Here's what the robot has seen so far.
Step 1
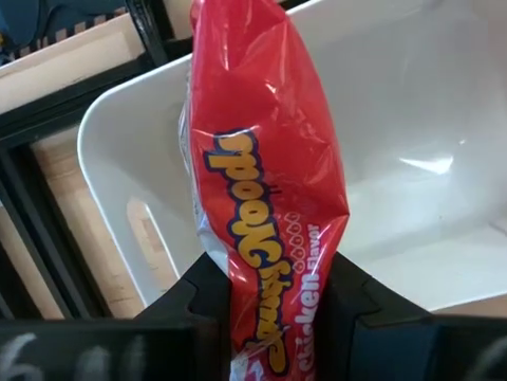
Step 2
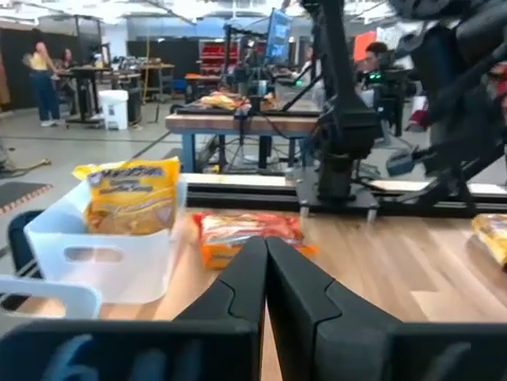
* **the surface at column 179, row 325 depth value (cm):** 3.5
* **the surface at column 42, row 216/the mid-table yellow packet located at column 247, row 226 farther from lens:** mid-table yellow packet located at column 247, row 226
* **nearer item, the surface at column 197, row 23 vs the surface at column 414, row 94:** surface at column 414, row 94
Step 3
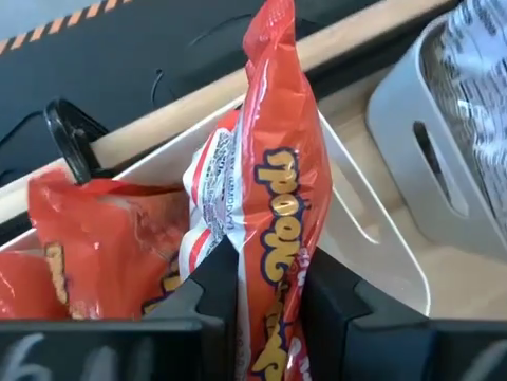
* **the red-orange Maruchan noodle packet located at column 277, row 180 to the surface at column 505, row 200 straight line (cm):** 14.4
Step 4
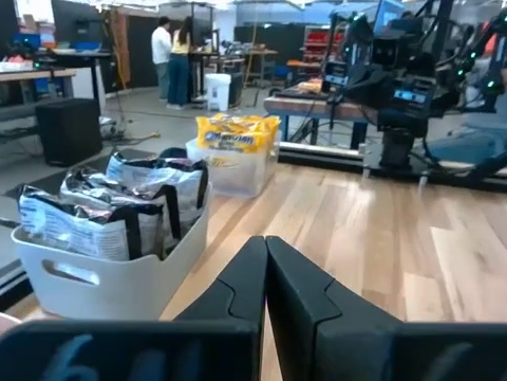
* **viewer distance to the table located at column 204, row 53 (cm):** 543.8
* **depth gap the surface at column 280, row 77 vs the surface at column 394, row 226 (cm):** 503.8
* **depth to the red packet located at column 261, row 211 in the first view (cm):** 7.6
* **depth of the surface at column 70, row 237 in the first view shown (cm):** 22.3
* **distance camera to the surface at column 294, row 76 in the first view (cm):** 7.5
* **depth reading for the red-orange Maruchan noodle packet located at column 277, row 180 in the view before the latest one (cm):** 7.5
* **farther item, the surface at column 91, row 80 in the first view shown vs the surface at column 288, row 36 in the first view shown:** surface at column 91, row 80 in the first view shown
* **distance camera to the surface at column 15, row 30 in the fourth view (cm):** 314.6
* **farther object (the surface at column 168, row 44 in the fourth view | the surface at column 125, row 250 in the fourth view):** surface at column 168, row 44 in the fourth view
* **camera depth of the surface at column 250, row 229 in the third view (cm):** 7.4
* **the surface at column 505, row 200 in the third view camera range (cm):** 16.5
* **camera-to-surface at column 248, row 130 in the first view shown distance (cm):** 7.3
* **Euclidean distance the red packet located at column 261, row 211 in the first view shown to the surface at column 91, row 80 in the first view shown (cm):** 15.6
